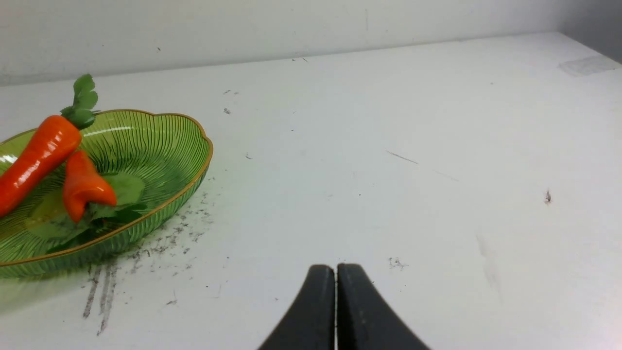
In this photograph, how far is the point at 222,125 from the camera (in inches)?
21.54

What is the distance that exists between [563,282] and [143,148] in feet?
1.375

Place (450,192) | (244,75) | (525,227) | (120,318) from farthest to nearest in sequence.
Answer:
(244,75) → (450,192) → (525,227) → (120,318)

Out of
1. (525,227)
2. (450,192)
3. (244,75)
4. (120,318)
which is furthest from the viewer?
(244,75)

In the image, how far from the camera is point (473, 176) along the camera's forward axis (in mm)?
412

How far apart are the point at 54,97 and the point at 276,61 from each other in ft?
1.128

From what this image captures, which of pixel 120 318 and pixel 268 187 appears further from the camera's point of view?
pixel 268 187

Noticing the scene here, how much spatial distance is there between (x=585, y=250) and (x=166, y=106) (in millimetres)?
522

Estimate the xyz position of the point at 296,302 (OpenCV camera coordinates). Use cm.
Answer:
(-0.5, 2.5, 9.2)

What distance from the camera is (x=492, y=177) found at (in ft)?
1.344

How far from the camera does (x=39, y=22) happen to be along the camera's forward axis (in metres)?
0.685

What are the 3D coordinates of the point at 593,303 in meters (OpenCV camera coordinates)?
(0.175, 0.077, 0.284)

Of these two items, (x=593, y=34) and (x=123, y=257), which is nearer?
(x=123, y=257)

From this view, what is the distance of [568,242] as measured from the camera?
0.332 meters

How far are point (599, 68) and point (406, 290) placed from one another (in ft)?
1.629

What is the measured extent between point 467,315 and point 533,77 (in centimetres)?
43.1

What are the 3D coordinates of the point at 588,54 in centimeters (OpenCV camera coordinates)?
(39.4, -18.9, 65.0)

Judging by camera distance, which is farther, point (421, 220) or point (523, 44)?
point (523, 44)

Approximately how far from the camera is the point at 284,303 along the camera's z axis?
11.94 inches

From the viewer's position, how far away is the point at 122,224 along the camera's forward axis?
1.164ft

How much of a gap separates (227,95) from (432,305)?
17.57 inches

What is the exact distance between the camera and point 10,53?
0.711 meters

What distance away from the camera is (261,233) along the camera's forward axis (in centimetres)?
36.7
